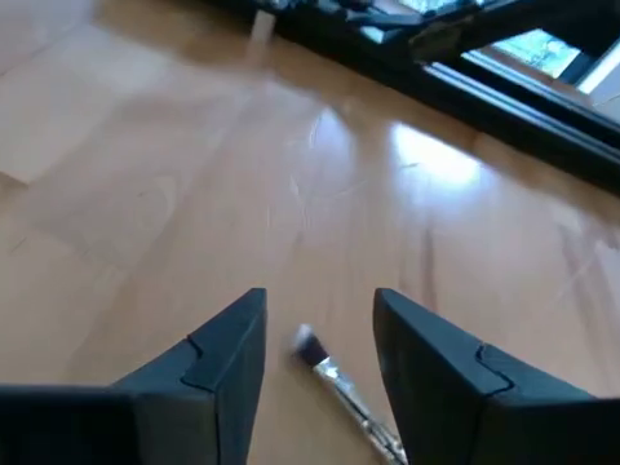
I want to know how far the point at 438,296 is from the camera. (in cm) Round it. 22
Is the camera closer to the point at 122,368 than to the point at 313,266? Yes
Compute the norm of the vector from the point at 313,266 to the point at 438,296. (in cm) Round it. 7
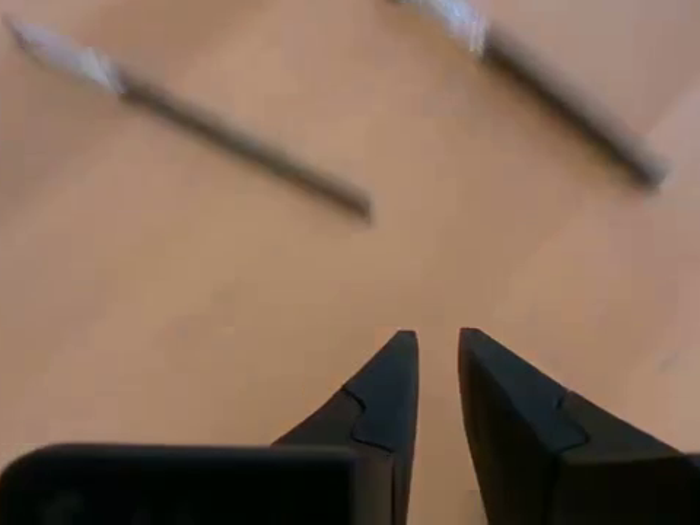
I want to know how far the point at 451,340 is from the camera. (in cm) Round it. 16
Is the camera closer to the point at 668,476 than to the point at 569,376? Yes
Compute the norm of the vector from the point at 219,193 to the point at 503,80. (in cm) Round it. 11
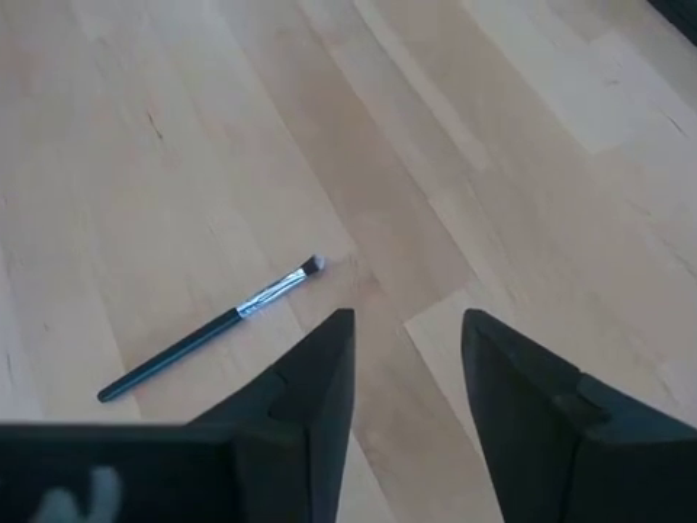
I want to know how far the point at 564,355 is from the camera. (in cm) Round it. 23
Is the camera closer to the point at 549,98 than to the point at 407,372? No
Compute the norm of the vector from the point at 407,372 to the point at 549,98. (in cm) Round it. 18
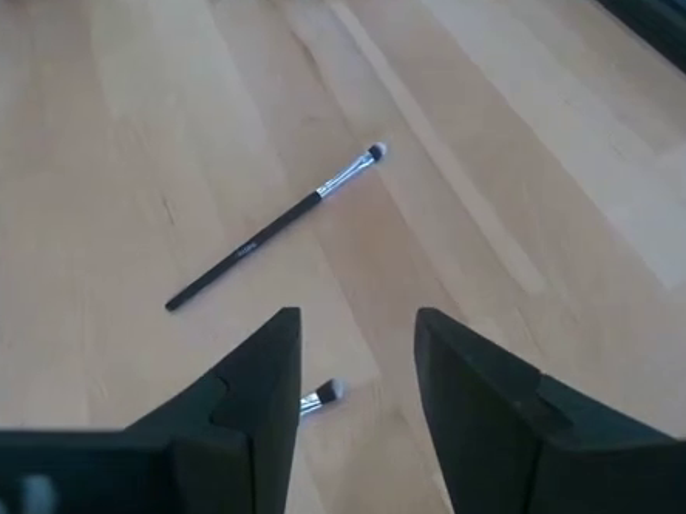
I want to know how far the point at 561,502 is from the camera. (in cm) Round it. 6
Is the camera closer to the point at 445,295 than to the point at 308,133? Yes
Compute the norm of the vector from the point at 315,431 to the point at 561,502. (in cm) Round it. 18
